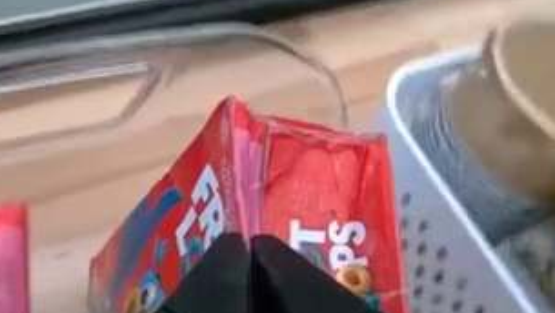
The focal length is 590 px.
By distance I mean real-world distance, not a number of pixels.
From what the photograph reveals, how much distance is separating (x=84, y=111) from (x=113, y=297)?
0.470ft

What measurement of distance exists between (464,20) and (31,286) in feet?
1.021

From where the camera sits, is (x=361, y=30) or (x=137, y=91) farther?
(x=361, y=30)

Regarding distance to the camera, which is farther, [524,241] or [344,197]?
[524,241]

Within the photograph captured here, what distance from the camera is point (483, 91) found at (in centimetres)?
19.8

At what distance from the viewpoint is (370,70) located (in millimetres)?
347

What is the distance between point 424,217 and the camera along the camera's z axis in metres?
0.204

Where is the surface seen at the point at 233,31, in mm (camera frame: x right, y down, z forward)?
(-25, -68, 325)

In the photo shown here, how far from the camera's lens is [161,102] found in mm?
288

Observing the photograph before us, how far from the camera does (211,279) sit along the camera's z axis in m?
0.084

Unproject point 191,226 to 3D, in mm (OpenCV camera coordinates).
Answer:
(-18, 15, 123)

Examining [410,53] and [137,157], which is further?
[410,53]

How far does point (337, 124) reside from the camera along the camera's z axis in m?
0.316

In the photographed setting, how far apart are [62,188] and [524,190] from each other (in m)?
0.177

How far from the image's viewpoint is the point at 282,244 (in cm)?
10.0

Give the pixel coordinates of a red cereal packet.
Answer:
(292, 235)

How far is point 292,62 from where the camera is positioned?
33.1 cm

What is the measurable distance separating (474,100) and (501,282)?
0.190ft
